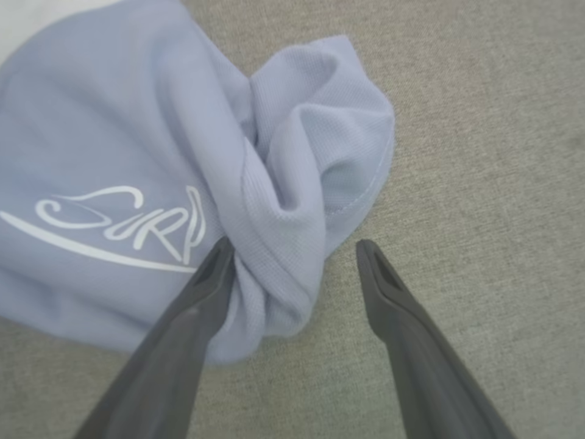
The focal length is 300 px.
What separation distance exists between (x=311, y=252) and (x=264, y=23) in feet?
0.379

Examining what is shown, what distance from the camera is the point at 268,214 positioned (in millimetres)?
92

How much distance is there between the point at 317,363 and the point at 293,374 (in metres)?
0.010

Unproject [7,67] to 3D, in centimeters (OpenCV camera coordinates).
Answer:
(-12.1, -6.4, 11.9)

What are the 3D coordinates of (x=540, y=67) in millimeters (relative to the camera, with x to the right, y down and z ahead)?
(116, -71, 139)

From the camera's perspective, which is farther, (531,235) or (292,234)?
(531,235)

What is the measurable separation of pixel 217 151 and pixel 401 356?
0.078 metres

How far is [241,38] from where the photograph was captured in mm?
141

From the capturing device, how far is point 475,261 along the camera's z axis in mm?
128

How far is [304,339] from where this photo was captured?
0.397 ft

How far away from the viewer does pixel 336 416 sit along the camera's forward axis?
0.116 m

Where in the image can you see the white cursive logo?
(108, 220)

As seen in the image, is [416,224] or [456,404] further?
[416,224]

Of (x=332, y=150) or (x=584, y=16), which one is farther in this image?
(x=584, y=16)

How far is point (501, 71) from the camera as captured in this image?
0.138 m

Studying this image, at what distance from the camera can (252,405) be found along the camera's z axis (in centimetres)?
11.8

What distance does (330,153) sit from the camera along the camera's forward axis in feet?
0.340

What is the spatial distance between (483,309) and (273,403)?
94 mm
